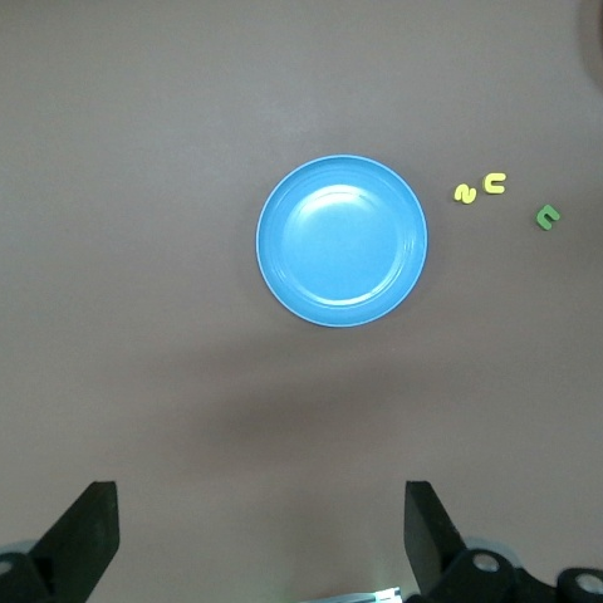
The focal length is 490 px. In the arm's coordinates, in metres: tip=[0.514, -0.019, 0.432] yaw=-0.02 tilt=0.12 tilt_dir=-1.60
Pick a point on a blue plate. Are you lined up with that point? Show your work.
Blue plate: pixel (342, 240)
Where the gripper would land: (285, 285)
Offset right in the image ≈ 0.068 m
Offset up in the image ≈ 0.050 m
Image right, in the arm's axes = (cos(yaw), sin(yaw)) = (cos(-0.02), sin(-0.02)) = (1.000, -0.020)
Image up, in the arm's axes = (-sin(yaw), cos(yaw)) = (0.020, 1.000)
Move = offset right * image right + offset up * image up = 0.068 * (1.000, -0.020) + 0.050 * (0.020, 1.000) = (0.069, 0.049) m
Goal = tip + move = (0.514, -0.019) + (0.069, 0.049) = (0.583, 0.030) m
Length of the move = sqrt(0.069^2 + 0.049^2) = 0.085 m
Lined up (within 0.02 m)? 0.085 >= 0.02, so no
